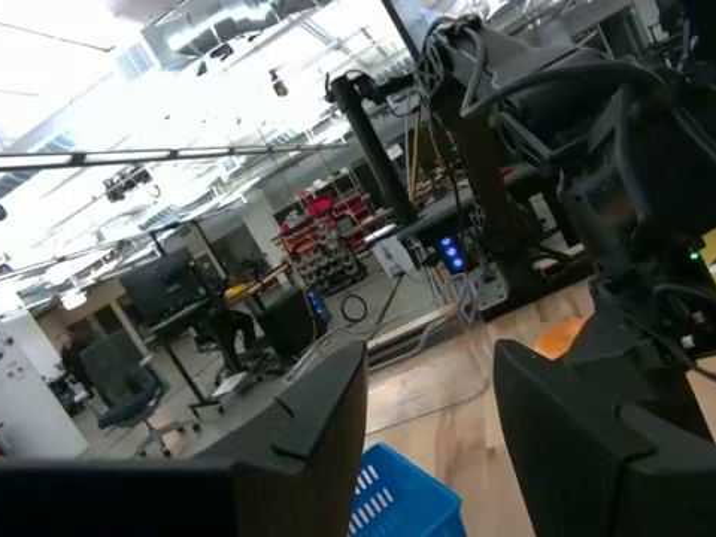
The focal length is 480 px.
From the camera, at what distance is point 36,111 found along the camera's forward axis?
3735 mm

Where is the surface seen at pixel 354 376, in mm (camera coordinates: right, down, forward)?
(-1, 19, 85)

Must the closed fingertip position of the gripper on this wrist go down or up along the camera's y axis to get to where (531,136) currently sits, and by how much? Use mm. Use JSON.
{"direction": "up", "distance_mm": 97}

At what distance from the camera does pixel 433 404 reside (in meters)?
0.595

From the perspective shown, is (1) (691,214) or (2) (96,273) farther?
(2) (96,273)

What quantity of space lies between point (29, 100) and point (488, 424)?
4.215 meters

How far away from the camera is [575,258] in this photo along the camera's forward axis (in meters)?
0.755

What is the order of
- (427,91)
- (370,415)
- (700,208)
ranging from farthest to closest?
(370,415) > (427,91) > (700,208)

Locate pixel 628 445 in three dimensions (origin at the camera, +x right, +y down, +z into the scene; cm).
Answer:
(3.4, 2.2, 5.9)

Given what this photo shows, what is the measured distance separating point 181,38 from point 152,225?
2.149m

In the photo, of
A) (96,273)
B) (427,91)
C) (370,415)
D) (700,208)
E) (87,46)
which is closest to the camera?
(700,208)

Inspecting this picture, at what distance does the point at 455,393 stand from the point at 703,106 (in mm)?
457

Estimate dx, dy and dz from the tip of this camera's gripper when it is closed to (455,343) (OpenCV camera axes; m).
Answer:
(0.134, 0.096, 0.626)

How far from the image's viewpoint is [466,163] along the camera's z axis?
23.16 inches

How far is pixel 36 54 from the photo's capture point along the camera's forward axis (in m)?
3.313

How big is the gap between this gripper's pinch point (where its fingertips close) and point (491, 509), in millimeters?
338

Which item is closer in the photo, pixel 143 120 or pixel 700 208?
pixel 700 208

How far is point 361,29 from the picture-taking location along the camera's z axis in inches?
172.74

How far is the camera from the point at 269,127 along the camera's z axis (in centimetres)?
489.8

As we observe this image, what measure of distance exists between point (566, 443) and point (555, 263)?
2.492 feet

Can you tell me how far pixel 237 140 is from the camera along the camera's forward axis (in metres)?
4.909

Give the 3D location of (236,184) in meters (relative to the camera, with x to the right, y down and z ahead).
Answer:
(-1.250, -0.874, 5.103)

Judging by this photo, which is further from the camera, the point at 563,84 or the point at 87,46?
the point at 87,46

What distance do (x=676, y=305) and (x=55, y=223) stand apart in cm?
541.4

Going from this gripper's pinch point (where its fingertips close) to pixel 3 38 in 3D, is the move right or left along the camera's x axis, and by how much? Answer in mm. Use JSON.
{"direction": "left", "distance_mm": 2172}

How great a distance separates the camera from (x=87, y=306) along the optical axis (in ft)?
16.192

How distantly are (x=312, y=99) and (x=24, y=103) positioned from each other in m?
2.310
